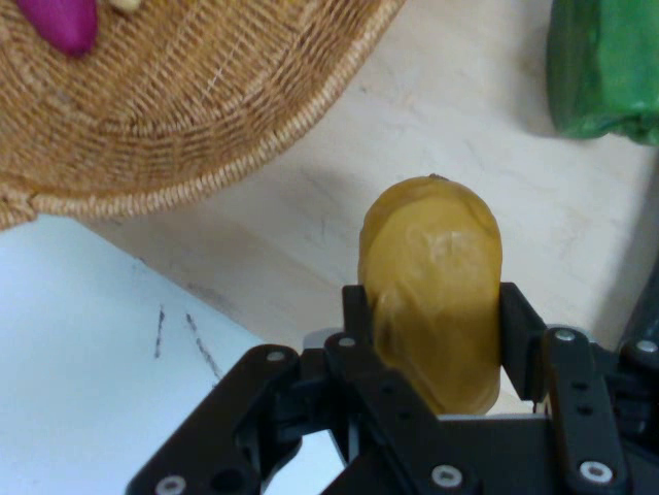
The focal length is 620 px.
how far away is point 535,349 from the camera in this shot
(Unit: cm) 15.6
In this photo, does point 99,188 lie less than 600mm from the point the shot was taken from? Yes.
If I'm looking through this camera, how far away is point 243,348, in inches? 13.6
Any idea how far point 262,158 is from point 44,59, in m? 0.161
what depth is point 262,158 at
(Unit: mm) 252
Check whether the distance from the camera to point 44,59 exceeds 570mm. No.
